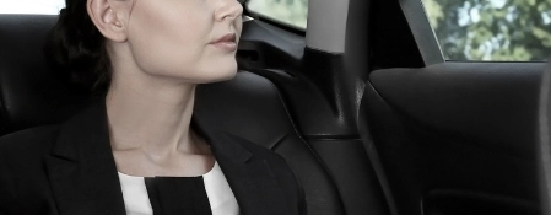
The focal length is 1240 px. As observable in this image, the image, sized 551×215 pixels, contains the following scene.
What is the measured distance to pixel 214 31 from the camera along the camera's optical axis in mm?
1847

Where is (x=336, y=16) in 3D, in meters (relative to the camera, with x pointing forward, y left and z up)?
(2.26, -0.11, 0.16)

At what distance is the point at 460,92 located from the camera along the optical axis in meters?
2.01

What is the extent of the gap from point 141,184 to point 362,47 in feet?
2.02

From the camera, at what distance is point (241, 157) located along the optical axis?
1933mm

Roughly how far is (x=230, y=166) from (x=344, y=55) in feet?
1.45

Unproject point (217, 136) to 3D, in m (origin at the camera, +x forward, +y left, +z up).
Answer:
(1.99, 0.09, -0.05)

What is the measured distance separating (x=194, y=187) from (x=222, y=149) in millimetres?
115

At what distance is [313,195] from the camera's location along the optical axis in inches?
83.4

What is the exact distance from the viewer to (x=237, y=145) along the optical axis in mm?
1971

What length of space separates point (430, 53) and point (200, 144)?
0.45 m

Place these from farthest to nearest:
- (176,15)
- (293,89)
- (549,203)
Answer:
(293,89) > (176,15) > (549,203)

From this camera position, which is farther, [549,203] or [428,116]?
[428,116]

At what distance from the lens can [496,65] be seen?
198 centimetres

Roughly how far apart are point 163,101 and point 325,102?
420mm

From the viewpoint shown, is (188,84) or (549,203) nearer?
(549,203)

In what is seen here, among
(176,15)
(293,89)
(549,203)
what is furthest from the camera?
(293,89)

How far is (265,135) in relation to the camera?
2.15 m

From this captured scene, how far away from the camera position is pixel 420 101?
2099 mm

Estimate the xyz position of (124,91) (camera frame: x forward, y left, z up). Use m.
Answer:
(1.96, 0.24, 0.03)

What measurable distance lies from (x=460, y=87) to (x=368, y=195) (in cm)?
28

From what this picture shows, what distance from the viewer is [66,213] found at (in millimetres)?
1723
